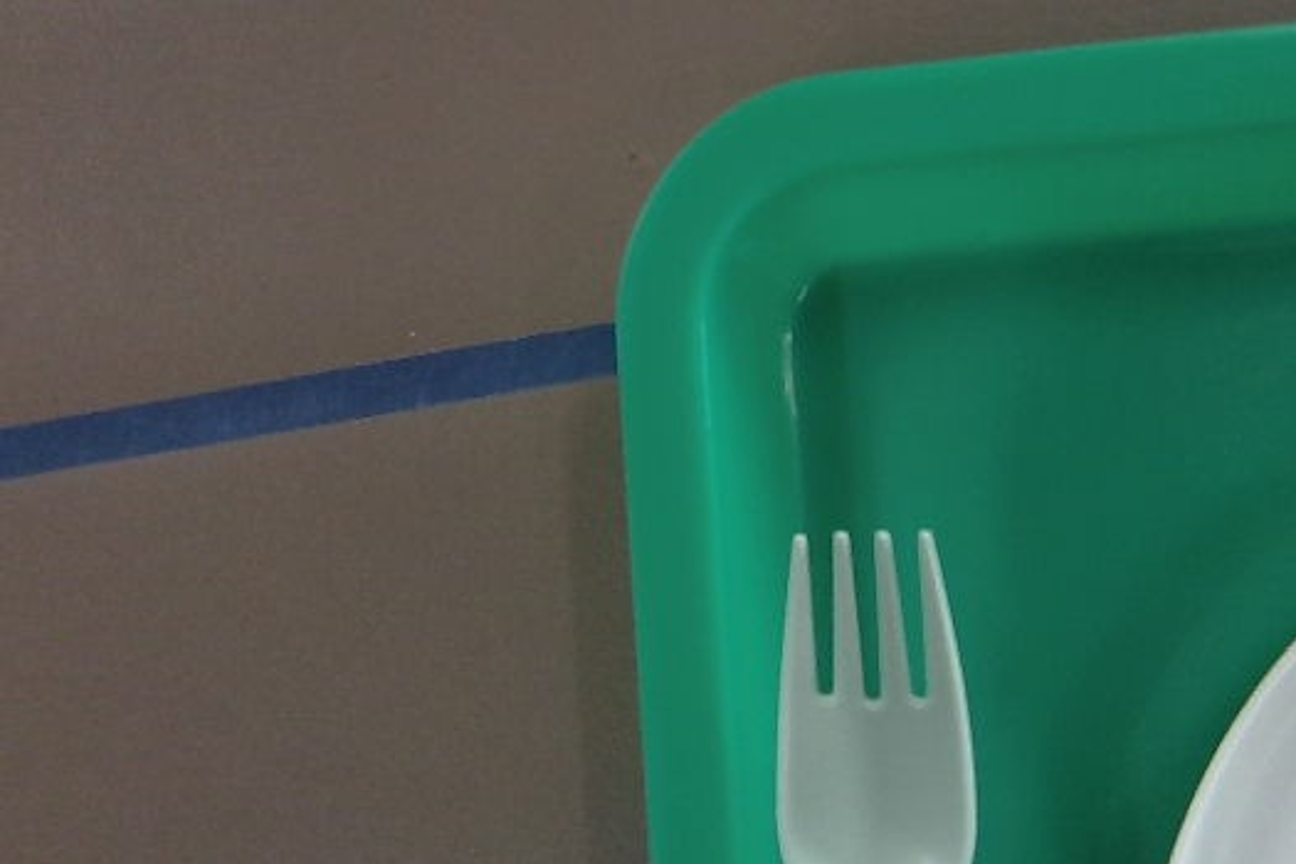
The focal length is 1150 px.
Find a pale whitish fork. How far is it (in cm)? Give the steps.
Pixel: (875, 766)
Opposite edges: (778, 759), (971, 759)
Apparent size = 971 - 778 = 193 px
True size ≈ 2.5 cm
Distance = focal length * true size / apparent size = 1150 * 2.5 / 193 = 14.9 cm
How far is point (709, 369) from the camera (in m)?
0.178
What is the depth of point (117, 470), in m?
0.223
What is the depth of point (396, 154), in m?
0.219
